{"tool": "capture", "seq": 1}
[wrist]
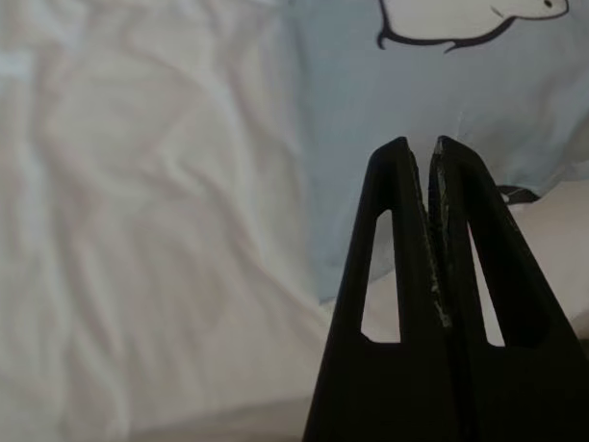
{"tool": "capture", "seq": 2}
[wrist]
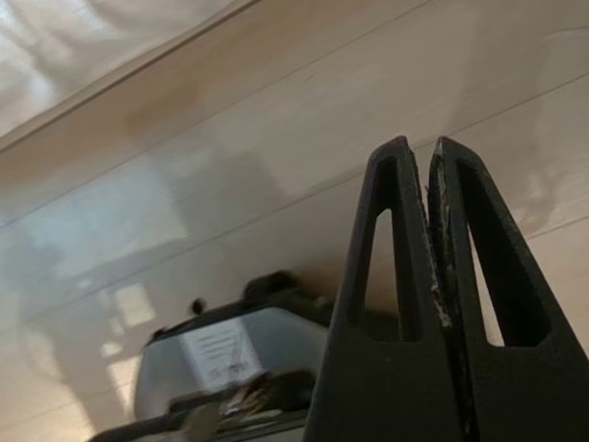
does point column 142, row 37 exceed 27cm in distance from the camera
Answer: Yes.
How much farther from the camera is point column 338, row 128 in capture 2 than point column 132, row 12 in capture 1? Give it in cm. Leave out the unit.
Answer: 58.0
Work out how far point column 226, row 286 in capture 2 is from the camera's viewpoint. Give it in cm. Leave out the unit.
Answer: 127.4
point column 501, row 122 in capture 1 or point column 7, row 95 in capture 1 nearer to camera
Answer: point column 501, row 122 in capture 1
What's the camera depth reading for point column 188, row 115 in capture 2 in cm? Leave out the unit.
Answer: 118.2
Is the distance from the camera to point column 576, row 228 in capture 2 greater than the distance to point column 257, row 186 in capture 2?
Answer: No.
